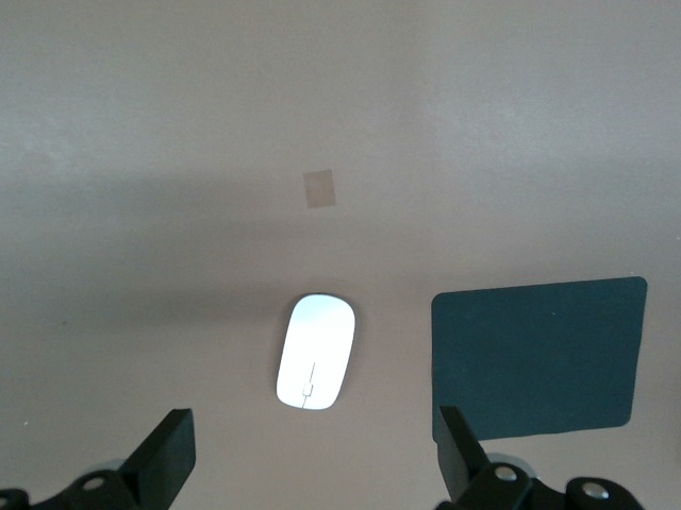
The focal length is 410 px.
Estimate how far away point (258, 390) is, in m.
0.39
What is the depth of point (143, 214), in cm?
34.4
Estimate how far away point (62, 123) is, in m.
0.32
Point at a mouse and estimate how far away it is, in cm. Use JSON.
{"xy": [320, 332], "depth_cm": 36.5}
